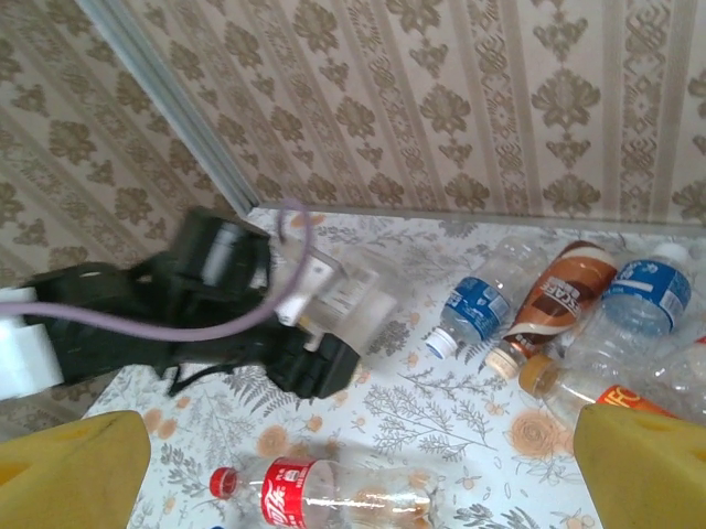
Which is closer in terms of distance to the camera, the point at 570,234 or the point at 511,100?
the point at 511,100

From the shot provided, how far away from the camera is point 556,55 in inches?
17.07

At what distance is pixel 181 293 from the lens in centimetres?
31.6

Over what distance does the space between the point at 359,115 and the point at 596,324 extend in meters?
0.410

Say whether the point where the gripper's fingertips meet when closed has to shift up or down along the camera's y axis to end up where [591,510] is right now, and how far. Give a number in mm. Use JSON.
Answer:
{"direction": "down", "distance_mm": 166}

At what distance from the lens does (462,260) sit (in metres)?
0.580

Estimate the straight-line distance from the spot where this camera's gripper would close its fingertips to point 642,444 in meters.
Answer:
0.052

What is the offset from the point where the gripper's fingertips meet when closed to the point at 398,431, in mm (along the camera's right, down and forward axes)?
(44, 142, 363)

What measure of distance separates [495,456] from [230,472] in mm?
275

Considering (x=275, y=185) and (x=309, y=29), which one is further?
(x=275, y=185)

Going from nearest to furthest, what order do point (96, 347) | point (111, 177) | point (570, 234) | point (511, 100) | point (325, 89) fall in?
point (96, 347) < point (511, 100) < point (570, 234) < point (325, 89) < point (111, 177)

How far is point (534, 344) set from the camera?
16.94 inches

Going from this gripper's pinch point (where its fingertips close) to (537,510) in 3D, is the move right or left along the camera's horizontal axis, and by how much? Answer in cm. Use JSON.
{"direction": "right", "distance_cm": 15.3}

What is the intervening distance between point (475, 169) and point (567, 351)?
0.272 meters

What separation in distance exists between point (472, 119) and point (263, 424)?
1.510ft

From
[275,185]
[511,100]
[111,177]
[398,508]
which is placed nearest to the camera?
[398,508]

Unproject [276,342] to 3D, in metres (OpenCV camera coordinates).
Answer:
(-0.073, 0.071, 0.394)

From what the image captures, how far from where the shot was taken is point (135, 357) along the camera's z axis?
29.4 cm

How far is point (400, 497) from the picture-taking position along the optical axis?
0.406 m

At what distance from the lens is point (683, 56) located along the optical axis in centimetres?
38.4

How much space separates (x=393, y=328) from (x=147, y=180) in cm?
53.1

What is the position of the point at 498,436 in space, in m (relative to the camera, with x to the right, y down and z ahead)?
(0.137, 0.167, 0.415)

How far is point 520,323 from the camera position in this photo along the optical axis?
17.36 inches

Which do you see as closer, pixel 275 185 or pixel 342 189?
pixel 342 189

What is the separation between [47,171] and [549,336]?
72.8 centimetres

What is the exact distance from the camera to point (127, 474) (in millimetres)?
86

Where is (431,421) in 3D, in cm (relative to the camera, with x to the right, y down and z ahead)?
(7.9, 16.5, 45.1)
